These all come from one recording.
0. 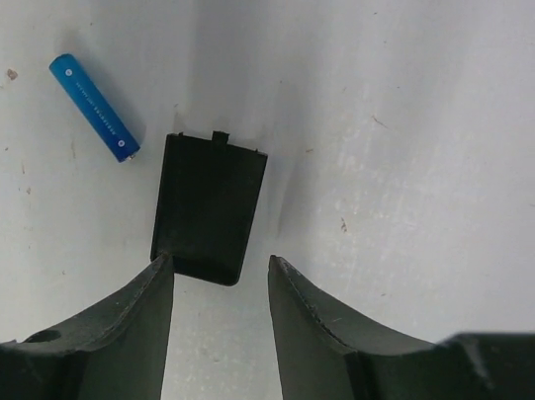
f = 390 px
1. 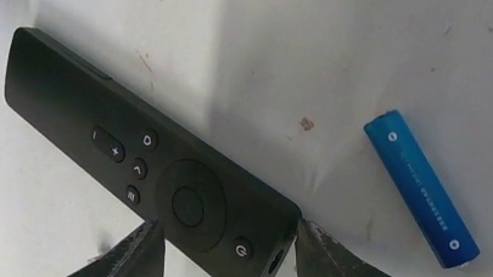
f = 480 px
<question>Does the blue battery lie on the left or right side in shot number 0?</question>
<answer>left</answer>
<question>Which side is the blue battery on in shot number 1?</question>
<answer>right</answer>
